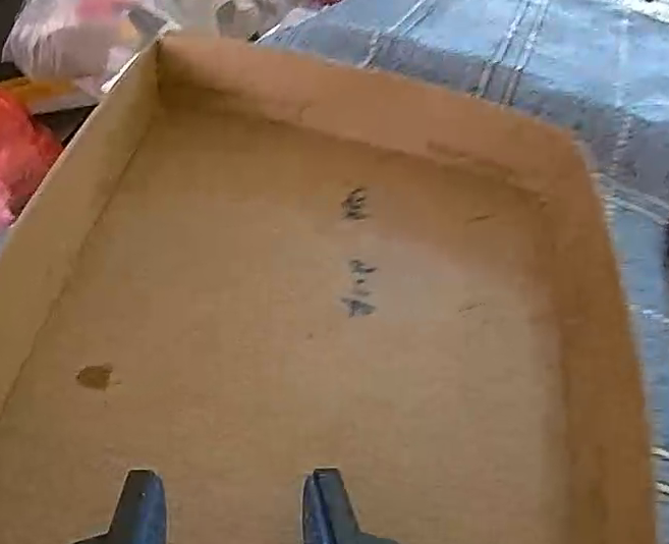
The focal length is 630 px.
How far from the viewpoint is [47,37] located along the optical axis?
0.755 metres

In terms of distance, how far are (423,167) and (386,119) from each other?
0.028 meters

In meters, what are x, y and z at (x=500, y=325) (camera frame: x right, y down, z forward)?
(0.064, 0.019, 0.235)

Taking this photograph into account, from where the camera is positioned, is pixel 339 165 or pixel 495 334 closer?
pixel 495 334

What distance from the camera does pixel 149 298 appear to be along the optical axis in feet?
0.697

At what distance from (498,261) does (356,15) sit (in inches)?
8.80

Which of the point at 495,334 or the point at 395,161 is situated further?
the point at 395,161

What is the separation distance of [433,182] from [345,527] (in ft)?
0.678

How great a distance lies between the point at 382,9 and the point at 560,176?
19.5 centimetres

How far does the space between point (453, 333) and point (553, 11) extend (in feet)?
1.160

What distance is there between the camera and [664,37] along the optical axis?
475 mm

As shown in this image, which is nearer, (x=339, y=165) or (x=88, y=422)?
(x=88, y=422)

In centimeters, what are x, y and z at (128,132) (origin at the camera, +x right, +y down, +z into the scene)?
(-8.5, -6.0, 25.1)

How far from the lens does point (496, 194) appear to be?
287 millimetres

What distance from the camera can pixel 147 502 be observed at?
0.102 metres

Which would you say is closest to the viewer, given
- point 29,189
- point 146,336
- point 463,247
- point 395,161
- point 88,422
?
point 88,422

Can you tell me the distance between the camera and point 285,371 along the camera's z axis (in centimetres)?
20.3

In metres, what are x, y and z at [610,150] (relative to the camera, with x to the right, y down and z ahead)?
(0.157, -0.070, 0.326)

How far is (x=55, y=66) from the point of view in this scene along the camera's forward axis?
0.763m

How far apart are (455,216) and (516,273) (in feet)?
0.121

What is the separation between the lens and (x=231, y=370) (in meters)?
0.200

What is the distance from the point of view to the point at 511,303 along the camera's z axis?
244mm

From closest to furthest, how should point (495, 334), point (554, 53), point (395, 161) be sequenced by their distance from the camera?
point (495, 334) < point (395, 161) < point (554, 53)
